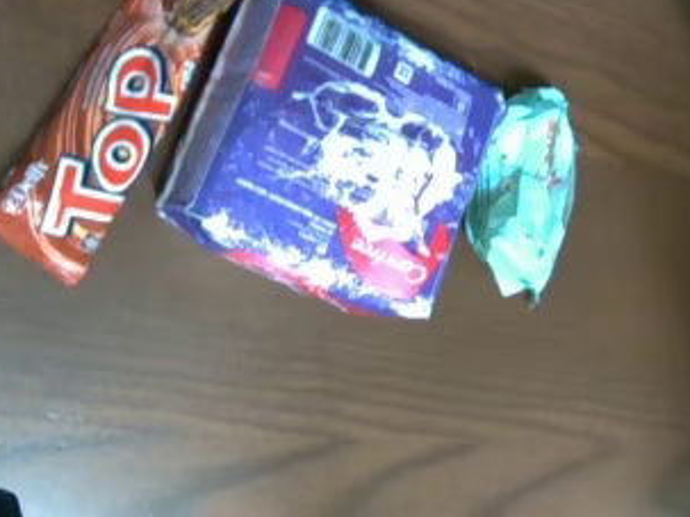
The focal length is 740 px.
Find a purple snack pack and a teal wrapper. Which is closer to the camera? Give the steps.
Purple snack pack: at (329, 158), depth ≈ 31.7 cm
Teal wrapper: at (520, 206), depth ≈ 38.3 cm
Depths: 31.7 < 38.3
Closer: purple snack pack
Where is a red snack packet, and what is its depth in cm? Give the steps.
Pixel: (48, 212)
Opposite edges: (90, 56), (173, 108)
Span in pixels = √((173 - 90)² + (108 - 56)²) = 98 px
Actual span ≈ 4.2 cm
Distance from the camera = focal length × actual span / span in pixels = 740 × 4.2 / 98 = 31.7 cm
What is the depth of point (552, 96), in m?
0.396
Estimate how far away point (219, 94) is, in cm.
31.1
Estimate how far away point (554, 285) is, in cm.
45.0
